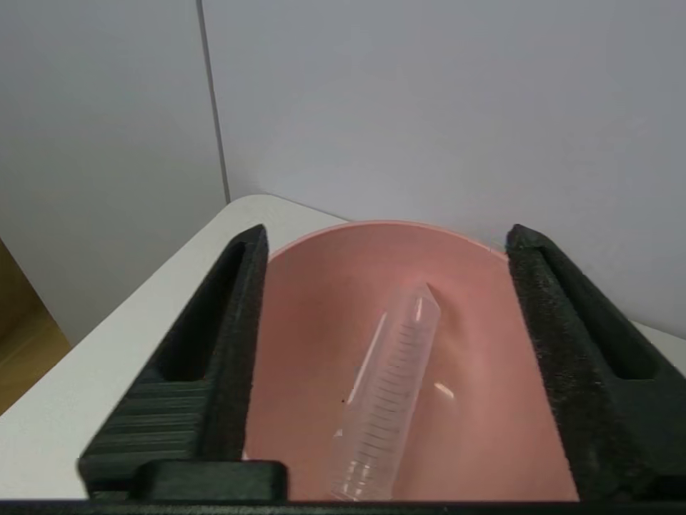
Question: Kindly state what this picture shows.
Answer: The picture shows a robotic or hand-held gripper positioned over a pink container that holds a transparent, graduated tube.

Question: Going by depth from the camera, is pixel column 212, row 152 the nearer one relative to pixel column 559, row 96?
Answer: no

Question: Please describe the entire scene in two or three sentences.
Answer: A clear plastic tube with a tapered tip and graduation marks lies inside a pink bowl on a white surface. Two dark gripper fingers extend into view on either side of the bowl. Plain, pale panels or walls stand in the background, and a brown area is visible at the left edge.

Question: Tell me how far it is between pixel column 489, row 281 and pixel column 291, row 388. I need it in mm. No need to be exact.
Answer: around 113 millimeters

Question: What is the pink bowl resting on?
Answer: A white surface.

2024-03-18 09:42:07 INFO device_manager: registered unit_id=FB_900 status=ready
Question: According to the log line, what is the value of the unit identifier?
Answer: The unit identifier is FB_900.

